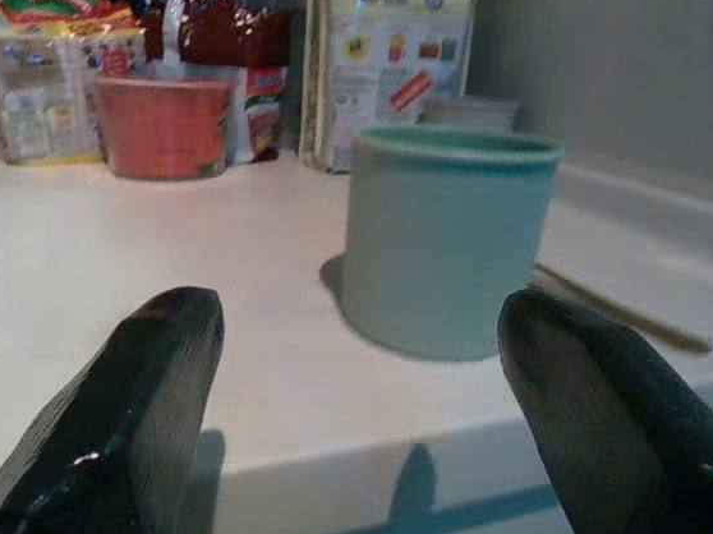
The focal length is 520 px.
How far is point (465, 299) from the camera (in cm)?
19.3
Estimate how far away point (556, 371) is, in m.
0.08
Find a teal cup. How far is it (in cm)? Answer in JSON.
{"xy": [446, 239], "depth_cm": 18.4}
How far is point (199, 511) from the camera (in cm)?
14.1
